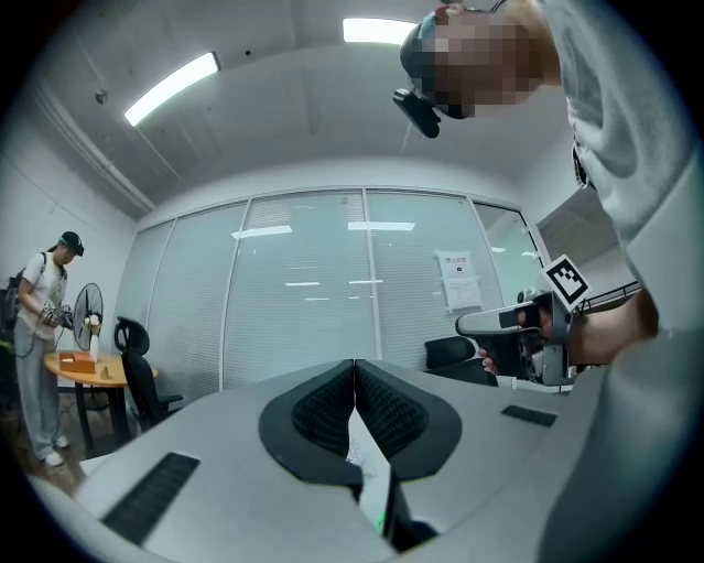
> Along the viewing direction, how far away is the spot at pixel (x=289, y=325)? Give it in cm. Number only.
110.7
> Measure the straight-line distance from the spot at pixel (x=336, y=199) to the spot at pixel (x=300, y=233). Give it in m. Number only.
0.475
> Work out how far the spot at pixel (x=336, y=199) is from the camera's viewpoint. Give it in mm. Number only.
1463
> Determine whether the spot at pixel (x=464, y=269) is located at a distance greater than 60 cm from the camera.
Yep
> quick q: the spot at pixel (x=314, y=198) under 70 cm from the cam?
Nope
